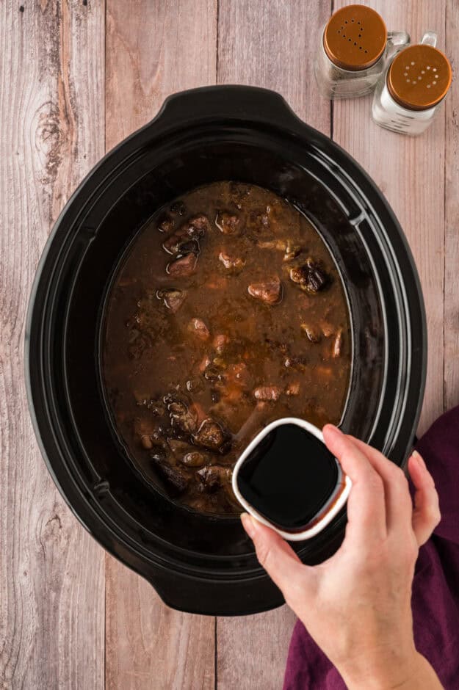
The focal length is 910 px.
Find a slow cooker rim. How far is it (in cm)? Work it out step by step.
Position in the image: (92, 175)
Edges: (26, 340), (363, 171)
Span in pixels = √((363 − 26)² + (340 − 171)²) = 377 px
Physical span ≈ 24.4 cm
Depth = focal length × physical span ÷ span in pixels = 910 × 24.4 ÷ 377 = 58.9 cm
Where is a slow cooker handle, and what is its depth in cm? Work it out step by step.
Position in the image: (225, 108)
Edges: (159, 111), (290, 108)
Span in pixels = √((290 − 159)² + (111 − 108)²) = 131 px
Physical span ≈ 8.4 cm
Depth = focal length × physical span ÷ span in pixels = 910 × 8.4 ÷ 131 = 58.4 cm
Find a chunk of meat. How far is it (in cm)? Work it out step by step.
Position in the image: (187, 233)
Edges: (164, 249), (208, 219)
Span in pixels = √((208 − 164)² + (249 − 219)²) = 53 px
Physical span ≈ 3.8 cm
Depth = focal length × physical span ÷ span in pixels = 910 × 3.8 ÷ 53 = 65.2 cm
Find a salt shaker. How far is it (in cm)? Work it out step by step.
Position in the image: (413, 88)
Edges: (390, 129), (436, 34)
Span in pixels = √((436 − 390)² + (129 − 34)²) = 106 px
Physical span ≈ 7.6 cm
Depth = focal length × physical span ÷ span in pixels = 910 × 7.6 ÷ 106 = 65.2 cm
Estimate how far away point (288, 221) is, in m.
0.663
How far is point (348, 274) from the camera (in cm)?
65.8
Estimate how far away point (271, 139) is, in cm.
61.1
